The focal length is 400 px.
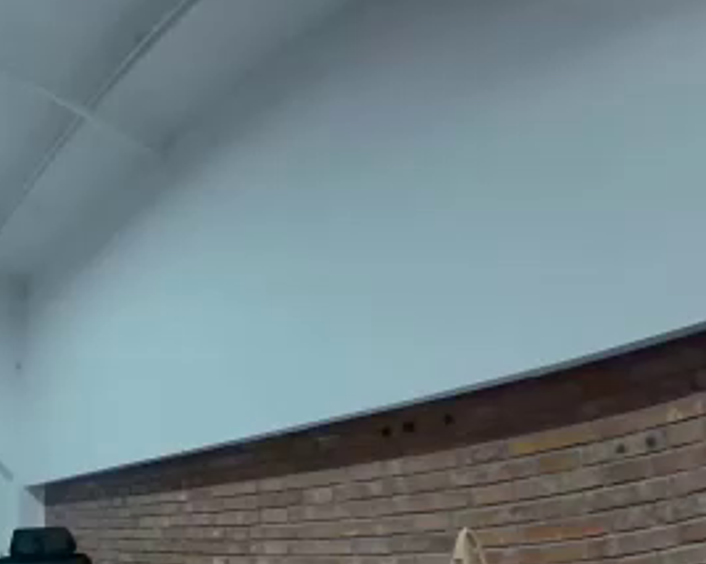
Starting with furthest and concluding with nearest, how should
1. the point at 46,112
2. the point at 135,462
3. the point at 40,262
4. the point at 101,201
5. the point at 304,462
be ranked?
the point at 40,262, the point at 101,201, the point at 46,112, the point at 135,462, the point at 304,462

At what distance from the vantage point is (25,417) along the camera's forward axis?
2.05 m

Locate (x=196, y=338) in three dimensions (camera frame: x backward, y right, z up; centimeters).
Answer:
(-157.1, -62.3, -21.4)

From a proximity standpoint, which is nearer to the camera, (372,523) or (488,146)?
(372,523)

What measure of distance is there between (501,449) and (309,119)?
136.3 cm

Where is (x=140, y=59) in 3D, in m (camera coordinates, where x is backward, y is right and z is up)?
(-1.734, -0.861, 1.119)

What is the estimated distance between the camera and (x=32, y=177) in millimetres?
1996

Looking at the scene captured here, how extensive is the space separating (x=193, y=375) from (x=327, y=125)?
3.688 ft

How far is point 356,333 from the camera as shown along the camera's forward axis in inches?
50.92

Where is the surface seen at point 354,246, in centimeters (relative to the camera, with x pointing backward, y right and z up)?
(-141.6, 0.6, 11.5)

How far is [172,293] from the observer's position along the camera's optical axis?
173.7cm

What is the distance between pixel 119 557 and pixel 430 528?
155.8cm

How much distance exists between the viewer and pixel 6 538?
158.5cm

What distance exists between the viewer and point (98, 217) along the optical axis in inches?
92.92

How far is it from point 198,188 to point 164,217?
25.2 centimetres

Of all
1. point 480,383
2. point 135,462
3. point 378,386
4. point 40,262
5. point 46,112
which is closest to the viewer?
point 480,383

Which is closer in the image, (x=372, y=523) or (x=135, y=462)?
(x=372, y=523)

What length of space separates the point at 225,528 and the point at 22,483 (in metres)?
1.82

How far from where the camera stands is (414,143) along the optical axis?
146.6 centimetres

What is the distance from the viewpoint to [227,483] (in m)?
1.40

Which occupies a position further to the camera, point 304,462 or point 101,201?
point 101,201

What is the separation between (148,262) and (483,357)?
5.235ft

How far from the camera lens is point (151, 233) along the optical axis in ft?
6.52
